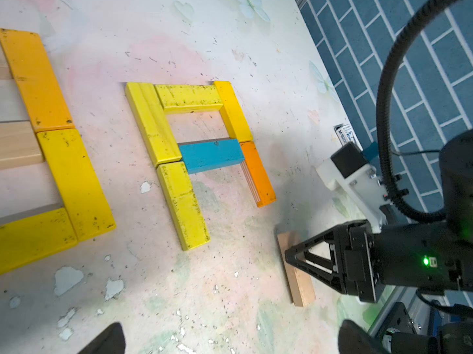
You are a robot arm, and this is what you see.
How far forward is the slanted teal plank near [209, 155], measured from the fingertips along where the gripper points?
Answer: Close to 199 mm.
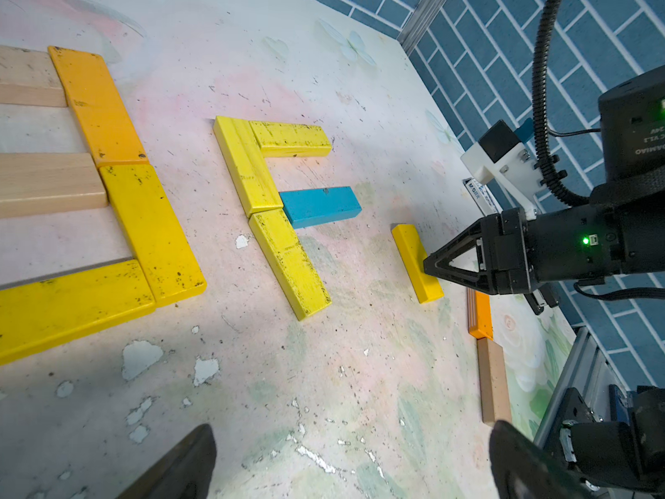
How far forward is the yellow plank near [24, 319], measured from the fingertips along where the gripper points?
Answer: Close to 44 mm.
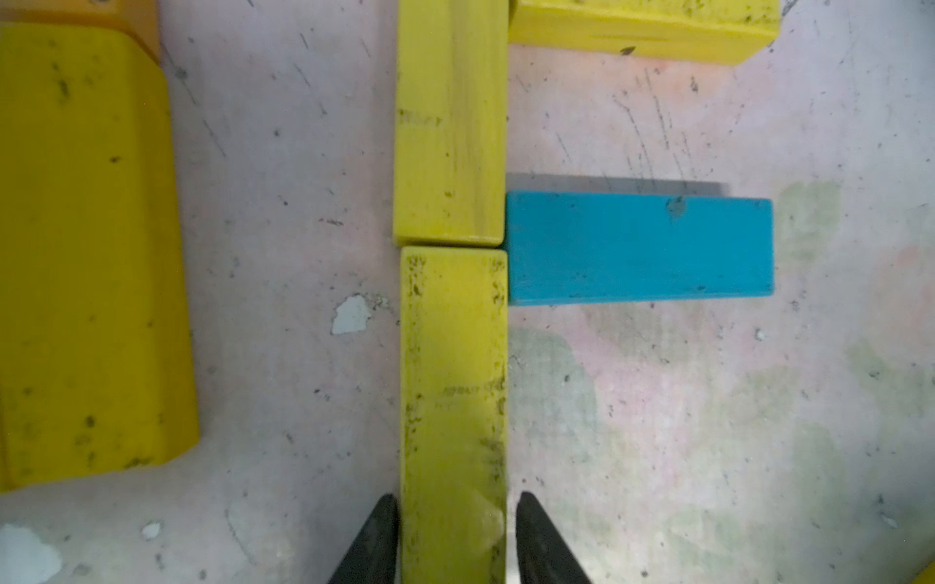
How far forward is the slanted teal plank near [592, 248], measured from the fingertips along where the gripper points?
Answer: Close to 28 mm.
